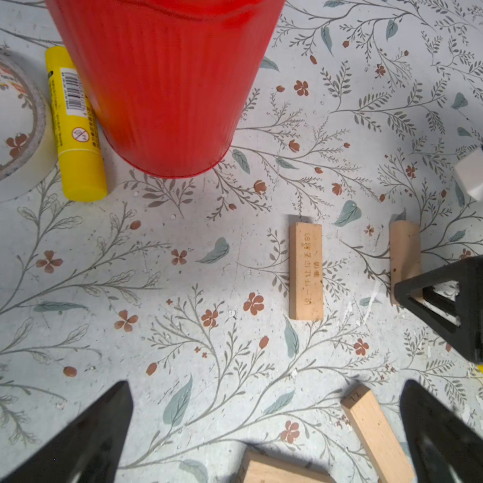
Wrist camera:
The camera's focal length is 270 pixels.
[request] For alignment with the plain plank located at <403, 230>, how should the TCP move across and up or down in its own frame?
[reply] To center the plain plank located at <403, 230> on the tool axis, the gripper moves 13.8 cm right and 2.2 cm down.
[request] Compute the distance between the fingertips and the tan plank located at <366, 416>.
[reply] I'd put it at 16.9 cm.
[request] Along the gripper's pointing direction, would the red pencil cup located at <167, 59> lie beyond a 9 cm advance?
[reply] no
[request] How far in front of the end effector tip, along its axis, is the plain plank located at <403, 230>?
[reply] The plain plank located at <403, 230> is 17.9 cm ahead.
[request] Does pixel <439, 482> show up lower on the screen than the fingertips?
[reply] Yes.
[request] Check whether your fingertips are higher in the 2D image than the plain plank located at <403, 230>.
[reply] No.
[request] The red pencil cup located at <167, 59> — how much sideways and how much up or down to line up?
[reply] 4.0 cm left and 10.1 cm up, then it's aligned.
